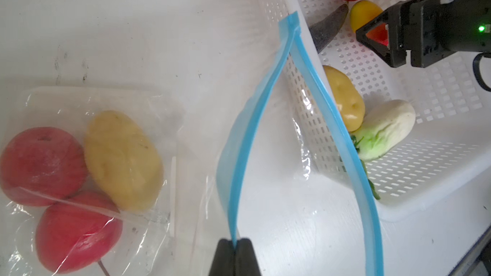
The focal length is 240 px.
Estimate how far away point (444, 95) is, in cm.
34.6
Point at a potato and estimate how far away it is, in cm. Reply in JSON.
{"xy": [122, 156], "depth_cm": 21.3}
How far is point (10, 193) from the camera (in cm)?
19.4
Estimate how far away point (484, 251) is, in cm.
37.8
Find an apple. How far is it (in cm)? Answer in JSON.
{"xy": [41, 166], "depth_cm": 19.7}
